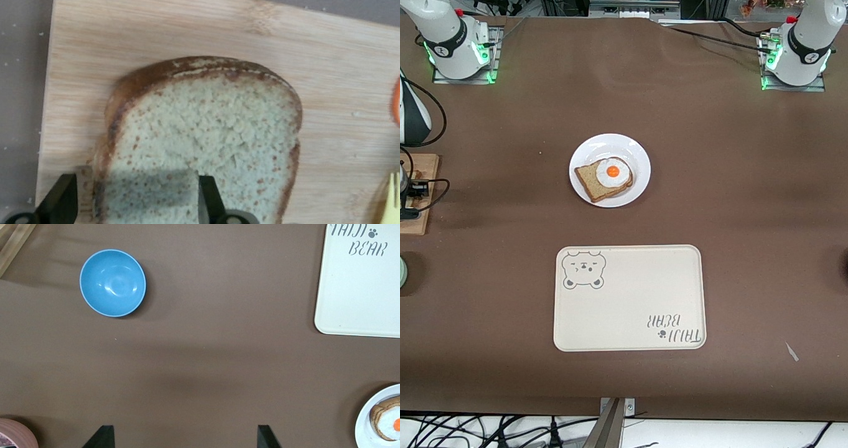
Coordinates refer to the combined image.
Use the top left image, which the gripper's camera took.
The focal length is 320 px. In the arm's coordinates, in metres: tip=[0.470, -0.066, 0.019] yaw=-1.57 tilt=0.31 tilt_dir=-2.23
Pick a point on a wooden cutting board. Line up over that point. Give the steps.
Wooden cutting board: at (143, 15)
Spot straight below the gripper: (139, 191)
Offset right in the picture ≈ 0.007 m
Offset up in the picture ≈ 0.088 m
Picture right, in the arm's axes = (cos(yaw), sin(yaw)) = (cos(-1.57), sin(-1.57)) = (0.001, -1.000)
Picture up, in the arm's axes = (-sin(yaw), cos(yaw)) = (1.000, 0.001)
Move = offset right × picture right + offset up × picture up = 0.007 × (0.001, -1.000) + 0.088 × (1.000, 0.001) = (0.088, -0.007) m
Target = tip + move = (0.470, -0.066) + (0.088, -0.007) = (0.558, -0.073) m
Distance to move = √(0.088² + (-0.007)²) = 0.088 m
Lined up already (within 0.02 m)? 0.088 ≥ 0.02, so no
